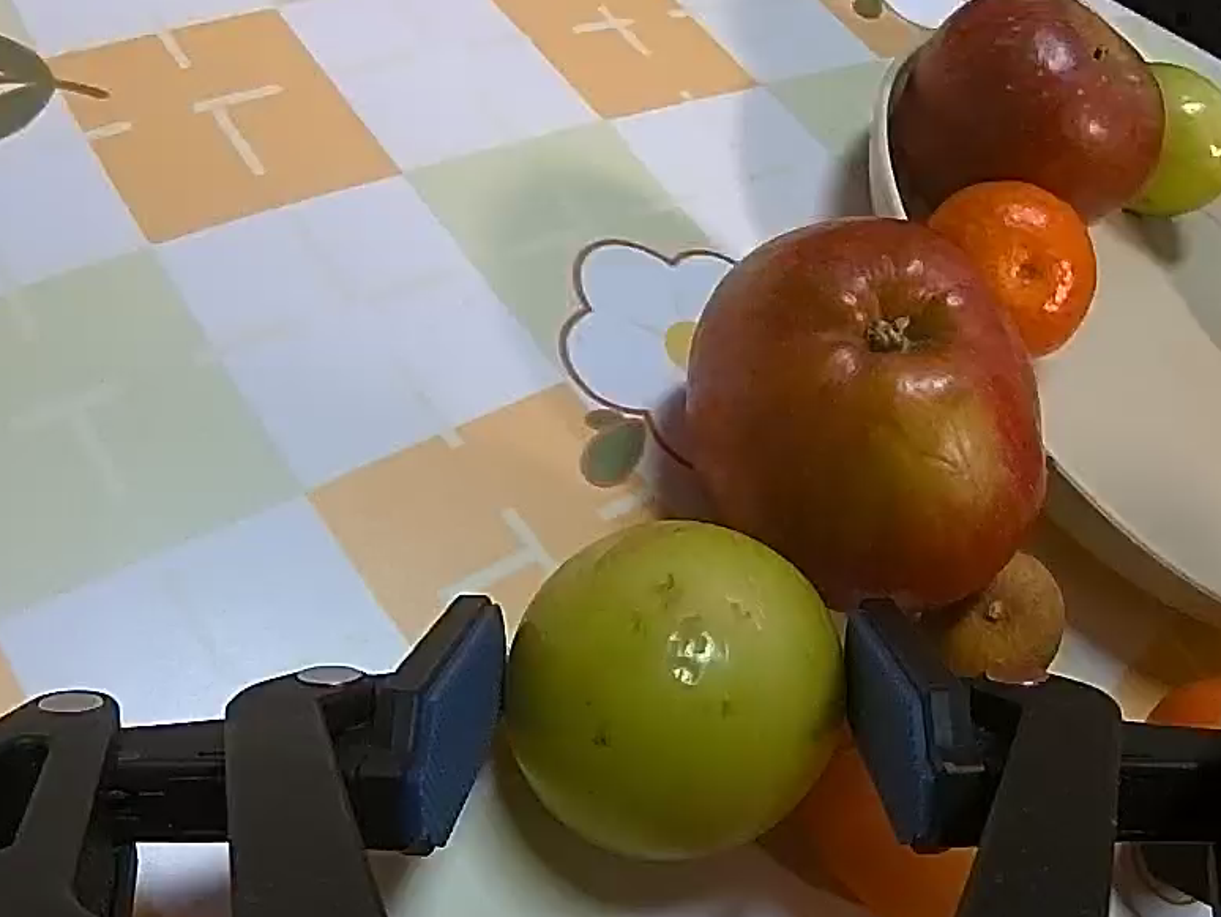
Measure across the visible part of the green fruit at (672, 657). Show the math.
Real span ~ 4.3 cm
Edge pixels: (672, 523), (672, 857)
Span in pixels = 857 - 523 = 334 px
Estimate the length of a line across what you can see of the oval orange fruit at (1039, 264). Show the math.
Real span ~ 3.7 cm
Edge pixels: (976, 185), (1082, 318)
Span in pixels = sqrt((1082 - 976)**2 + (318 - 185)**2) = 170 px
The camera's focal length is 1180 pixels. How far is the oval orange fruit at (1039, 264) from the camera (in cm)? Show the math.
Depth = focal length * real span / span in pixels = 1180 * 3.7 / 170 = 25.7 cm
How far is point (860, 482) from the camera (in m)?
0.17
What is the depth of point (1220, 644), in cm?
24.3
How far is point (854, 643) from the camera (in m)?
0.14
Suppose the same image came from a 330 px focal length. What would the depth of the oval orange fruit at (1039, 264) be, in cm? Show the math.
Depth = focal length * real span / span in pixels = 330 * 3.7 / 170 = 7.2 cm
